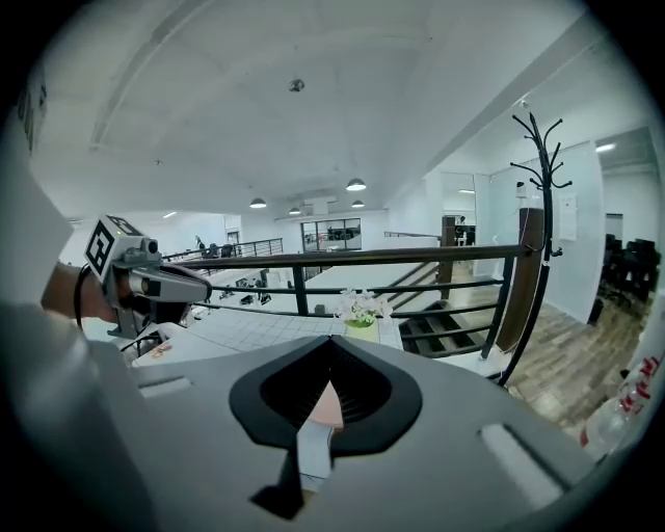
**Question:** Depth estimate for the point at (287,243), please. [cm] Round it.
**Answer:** 796 cm

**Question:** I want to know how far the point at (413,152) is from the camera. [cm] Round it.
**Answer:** 233 cm

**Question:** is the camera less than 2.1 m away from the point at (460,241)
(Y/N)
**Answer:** N

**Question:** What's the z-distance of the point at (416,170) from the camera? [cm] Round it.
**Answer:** 244 cm

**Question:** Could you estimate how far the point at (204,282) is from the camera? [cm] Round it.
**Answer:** 16 cm

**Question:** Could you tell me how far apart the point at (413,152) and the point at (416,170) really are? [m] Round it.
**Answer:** 0.35 m

